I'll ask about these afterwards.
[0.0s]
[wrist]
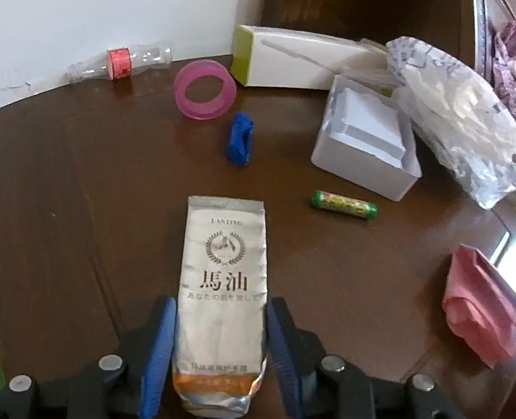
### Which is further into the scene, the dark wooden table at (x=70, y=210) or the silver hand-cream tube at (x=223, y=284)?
The dark wooden table

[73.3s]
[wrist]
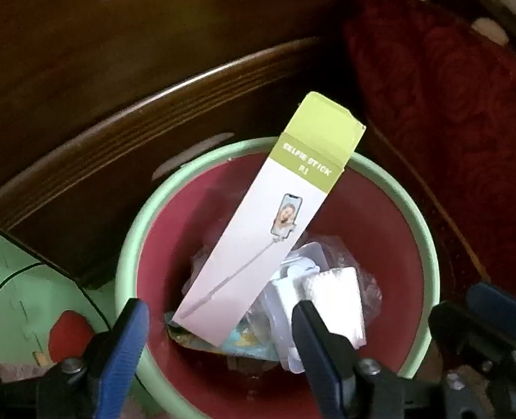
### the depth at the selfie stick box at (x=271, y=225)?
About 22.6 centimetres

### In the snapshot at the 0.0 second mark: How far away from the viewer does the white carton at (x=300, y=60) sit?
About 25.7 centimetres

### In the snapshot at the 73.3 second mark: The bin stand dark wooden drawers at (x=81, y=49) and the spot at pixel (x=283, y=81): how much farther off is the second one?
About 17.3 centimetres

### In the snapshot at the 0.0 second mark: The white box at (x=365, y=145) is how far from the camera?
About 19.5 centimetres

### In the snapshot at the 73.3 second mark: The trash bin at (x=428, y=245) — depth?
About 22.7 centimetres

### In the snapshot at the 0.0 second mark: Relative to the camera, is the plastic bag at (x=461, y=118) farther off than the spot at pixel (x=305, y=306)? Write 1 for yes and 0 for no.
1

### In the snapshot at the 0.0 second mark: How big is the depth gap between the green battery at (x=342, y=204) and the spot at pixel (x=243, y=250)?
About 4.7 centimetres

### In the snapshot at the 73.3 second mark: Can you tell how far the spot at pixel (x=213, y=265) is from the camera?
About 23.5 centimetres

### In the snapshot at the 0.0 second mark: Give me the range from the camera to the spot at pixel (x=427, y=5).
About 27.6 centimetres

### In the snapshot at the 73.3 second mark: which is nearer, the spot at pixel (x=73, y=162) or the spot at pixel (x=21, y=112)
The spot at pixel (x=21, y=112)

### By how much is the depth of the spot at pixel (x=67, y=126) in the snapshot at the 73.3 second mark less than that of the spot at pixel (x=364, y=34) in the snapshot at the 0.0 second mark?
19.8 centimetres

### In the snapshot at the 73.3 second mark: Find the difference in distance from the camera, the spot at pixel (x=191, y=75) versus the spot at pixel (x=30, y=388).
About 16.1 centimetres

